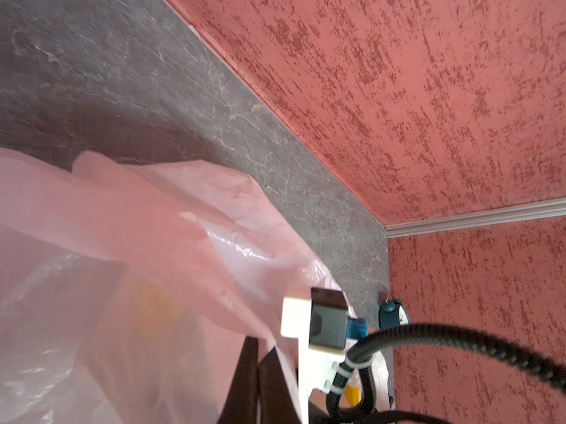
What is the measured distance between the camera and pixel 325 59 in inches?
17.38

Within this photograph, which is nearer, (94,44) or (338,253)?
(94,44)

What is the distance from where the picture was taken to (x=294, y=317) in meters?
0.172

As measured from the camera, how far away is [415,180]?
27.80 inches

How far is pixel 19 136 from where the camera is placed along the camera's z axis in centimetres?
20.2

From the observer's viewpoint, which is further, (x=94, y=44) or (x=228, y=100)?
(x=228, y=100)

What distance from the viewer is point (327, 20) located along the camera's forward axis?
1.271ft

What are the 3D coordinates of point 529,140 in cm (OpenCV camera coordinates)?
(50.6, -13.9, 55.1)

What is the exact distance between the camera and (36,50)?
0.223 metres

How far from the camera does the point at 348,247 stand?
26.48 inches

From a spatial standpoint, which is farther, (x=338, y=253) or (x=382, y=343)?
(x=338, y=253)

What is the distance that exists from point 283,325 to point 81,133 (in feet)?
0.923

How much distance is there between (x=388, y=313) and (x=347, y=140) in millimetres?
473

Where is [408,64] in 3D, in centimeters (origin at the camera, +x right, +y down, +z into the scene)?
(21.2, -23.8, 43.5)

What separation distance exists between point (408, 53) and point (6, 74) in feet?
1.752

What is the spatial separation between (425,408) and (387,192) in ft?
1.930

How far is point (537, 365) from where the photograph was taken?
0.345ft

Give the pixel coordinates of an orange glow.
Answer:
(156, 312)
